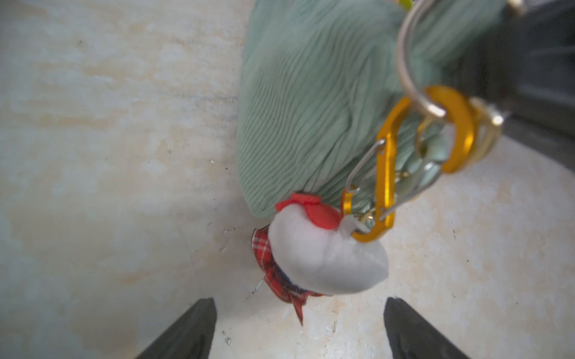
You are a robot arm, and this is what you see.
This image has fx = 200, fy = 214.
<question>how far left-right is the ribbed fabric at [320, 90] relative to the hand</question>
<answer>Measured left/right from the fingertips, the ribbed fabric sits 1.0 cm to the right.</answer>
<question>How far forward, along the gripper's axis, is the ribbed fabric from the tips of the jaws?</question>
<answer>Along where the gripper points, the separation between its tips and the ribbed fabric is 2.6 cm.</answer>
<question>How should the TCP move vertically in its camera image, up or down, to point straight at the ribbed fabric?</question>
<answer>As shown by the wrist cam, the gripper reaches the ribbed fabric in aim by moving up.</answer>
